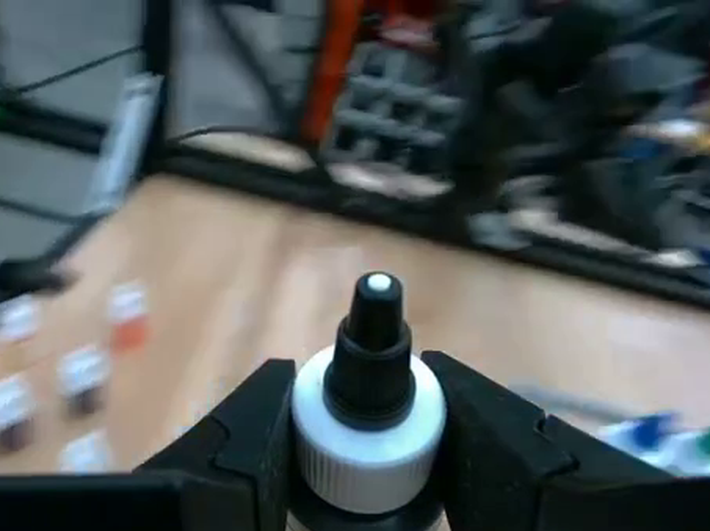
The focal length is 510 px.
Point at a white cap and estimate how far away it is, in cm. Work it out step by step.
Pixel: (364, 467)
Edge pixels: (295, 424), (439, 440)
Apparent span = √((439 - 295)² + (440 - 424)²) = 145 px
Physical span ≈ 2.4 cm
Depth = focal length · physical span / apparent span = 510 · 2.4 / 145 = 8.4 cm
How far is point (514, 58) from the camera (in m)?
0.451
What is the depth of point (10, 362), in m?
0.331
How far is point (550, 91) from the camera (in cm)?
42.2
